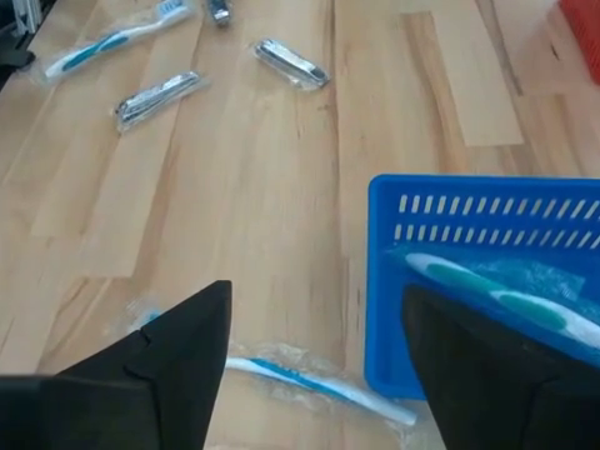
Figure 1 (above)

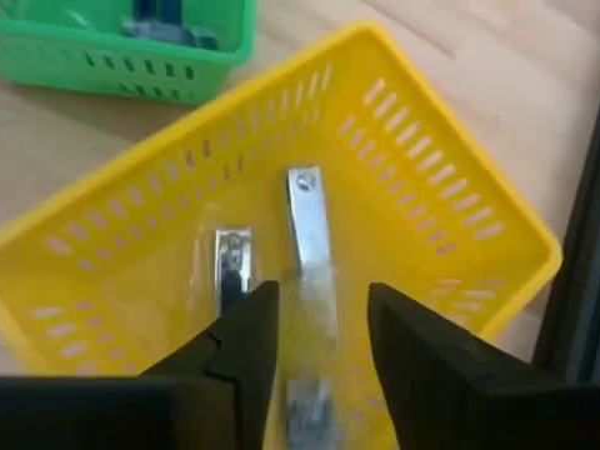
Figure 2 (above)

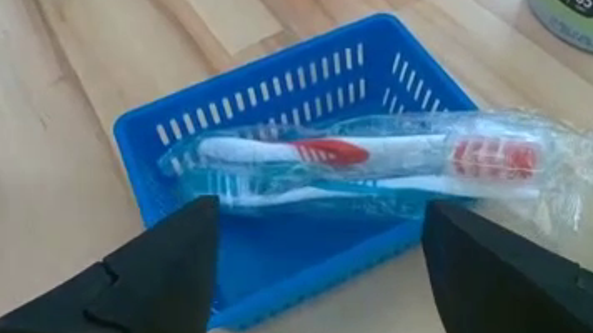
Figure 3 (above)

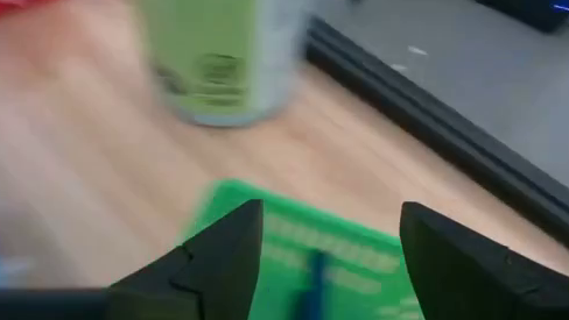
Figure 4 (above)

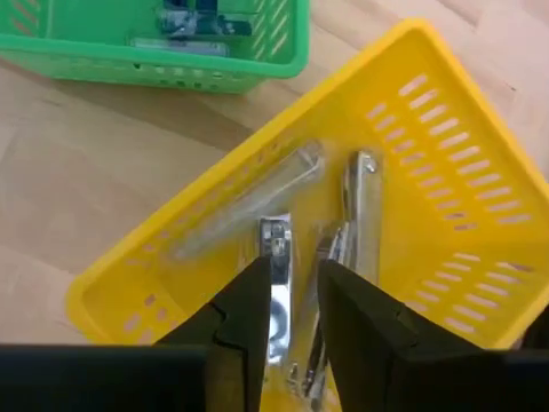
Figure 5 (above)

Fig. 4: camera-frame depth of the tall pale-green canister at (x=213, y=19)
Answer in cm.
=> Approx. 20 centimeters
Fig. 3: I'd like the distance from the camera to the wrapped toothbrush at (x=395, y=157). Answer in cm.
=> Approx. 21 centimeters
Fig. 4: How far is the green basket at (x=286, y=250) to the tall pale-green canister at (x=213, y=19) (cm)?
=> Approx. 13 centimeters
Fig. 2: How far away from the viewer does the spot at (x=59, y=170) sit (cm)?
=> Approx. 17 centimeters
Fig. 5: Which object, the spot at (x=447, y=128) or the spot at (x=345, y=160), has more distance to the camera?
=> The spot at (x=345, y=160)
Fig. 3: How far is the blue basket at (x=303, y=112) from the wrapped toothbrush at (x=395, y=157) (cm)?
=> Approx. 10 centimeters
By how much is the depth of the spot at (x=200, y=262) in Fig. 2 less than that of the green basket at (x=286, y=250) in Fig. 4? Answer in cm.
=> 4 centimeters
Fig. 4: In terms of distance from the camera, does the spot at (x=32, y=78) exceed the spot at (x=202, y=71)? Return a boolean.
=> True
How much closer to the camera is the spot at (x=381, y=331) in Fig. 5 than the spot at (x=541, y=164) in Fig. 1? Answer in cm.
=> 22 centimeters
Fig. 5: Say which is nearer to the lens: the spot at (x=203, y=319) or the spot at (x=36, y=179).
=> The spot at (x=203, y=319)
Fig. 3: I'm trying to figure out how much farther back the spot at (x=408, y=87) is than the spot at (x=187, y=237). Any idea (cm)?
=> Approx. 20 centimeters
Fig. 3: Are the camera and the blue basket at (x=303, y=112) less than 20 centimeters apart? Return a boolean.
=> False
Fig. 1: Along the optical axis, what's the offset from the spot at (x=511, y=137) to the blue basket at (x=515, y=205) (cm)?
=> Approx. -8 centimeters
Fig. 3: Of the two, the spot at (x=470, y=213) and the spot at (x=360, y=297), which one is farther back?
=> The spot at (x=360, y=297)
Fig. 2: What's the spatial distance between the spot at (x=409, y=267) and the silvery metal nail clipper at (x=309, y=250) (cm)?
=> Approx. 5 centimeters
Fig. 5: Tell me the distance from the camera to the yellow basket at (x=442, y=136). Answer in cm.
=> Approx. 16 centimeters
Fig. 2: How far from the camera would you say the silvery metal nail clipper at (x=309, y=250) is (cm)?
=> Approx. 17 centimeters
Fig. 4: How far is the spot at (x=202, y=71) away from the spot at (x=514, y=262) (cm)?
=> Approx. 20 centimeters
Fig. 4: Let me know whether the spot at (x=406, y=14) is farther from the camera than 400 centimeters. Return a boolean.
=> False
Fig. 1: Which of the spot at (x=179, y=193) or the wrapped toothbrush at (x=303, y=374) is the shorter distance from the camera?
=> The wrapped toothbrush at (x=303, y=374)
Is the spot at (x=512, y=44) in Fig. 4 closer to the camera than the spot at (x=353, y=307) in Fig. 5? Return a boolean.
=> False
